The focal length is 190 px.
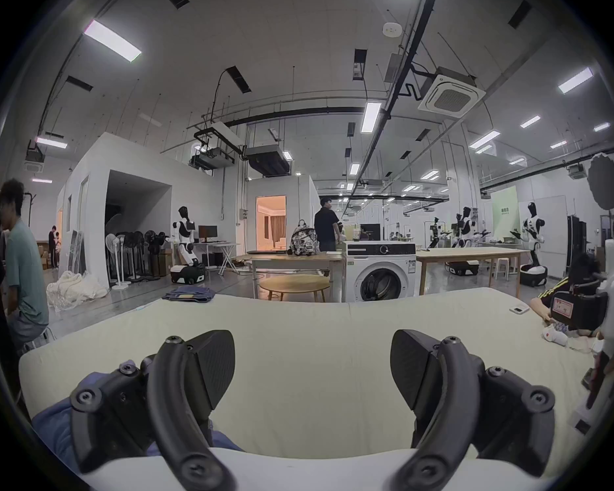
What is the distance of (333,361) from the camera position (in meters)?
0.455

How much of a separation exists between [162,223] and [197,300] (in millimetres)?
4526

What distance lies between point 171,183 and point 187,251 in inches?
86.83

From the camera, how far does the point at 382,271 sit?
4.643ft

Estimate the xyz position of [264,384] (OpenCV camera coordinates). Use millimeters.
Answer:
(-101, 327, 356)

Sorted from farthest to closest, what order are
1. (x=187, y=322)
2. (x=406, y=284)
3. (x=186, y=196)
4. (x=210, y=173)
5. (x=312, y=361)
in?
(x=210, y=173) > (x=186, y=196) > (x=406, y=284) > (x=187, y=322) > (x=312, y=361)

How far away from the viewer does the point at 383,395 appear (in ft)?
0.990

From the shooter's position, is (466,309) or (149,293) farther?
(149,293)

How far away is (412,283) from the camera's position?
1382 millimetres

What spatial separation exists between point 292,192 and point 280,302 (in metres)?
5.836

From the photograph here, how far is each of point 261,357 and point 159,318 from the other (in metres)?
0.494

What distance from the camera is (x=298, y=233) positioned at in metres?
1.739

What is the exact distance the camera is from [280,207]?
663.3cm

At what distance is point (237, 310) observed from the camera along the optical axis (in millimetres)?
806

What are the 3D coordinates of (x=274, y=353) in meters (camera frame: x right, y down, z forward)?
(-0.097, 0.319, 0.489)

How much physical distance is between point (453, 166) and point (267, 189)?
6.807 meters

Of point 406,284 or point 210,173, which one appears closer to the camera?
point 406,284

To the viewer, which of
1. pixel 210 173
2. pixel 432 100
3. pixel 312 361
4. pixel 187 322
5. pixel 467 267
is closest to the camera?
pixel 312 361

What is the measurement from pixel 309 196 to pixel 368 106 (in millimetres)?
3827

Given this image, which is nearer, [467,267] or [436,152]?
[467,267]

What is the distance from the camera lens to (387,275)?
1436 millimetres

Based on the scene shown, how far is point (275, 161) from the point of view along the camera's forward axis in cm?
530.3

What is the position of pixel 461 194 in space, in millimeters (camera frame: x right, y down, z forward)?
(5195, -1730, 4768)
